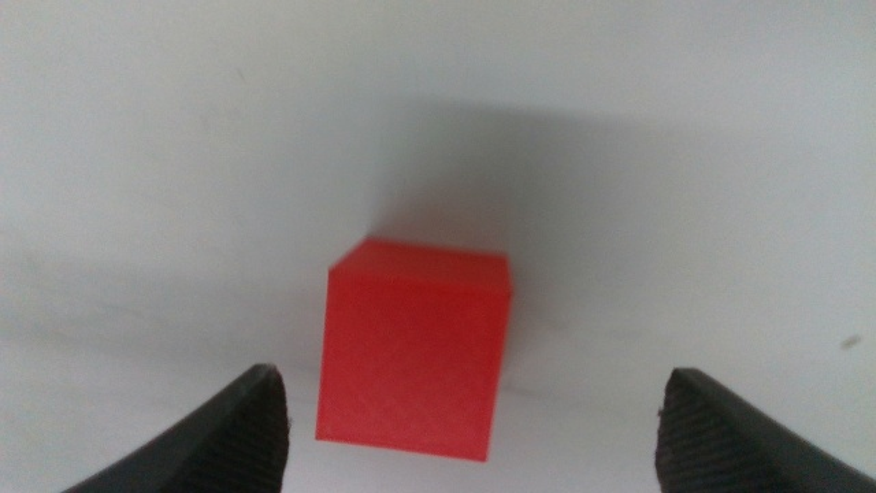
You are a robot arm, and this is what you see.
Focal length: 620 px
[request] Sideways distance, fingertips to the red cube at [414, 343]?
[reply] left by 0.5 inches
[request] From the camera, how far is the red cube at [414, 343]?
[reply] about 6.4 inches
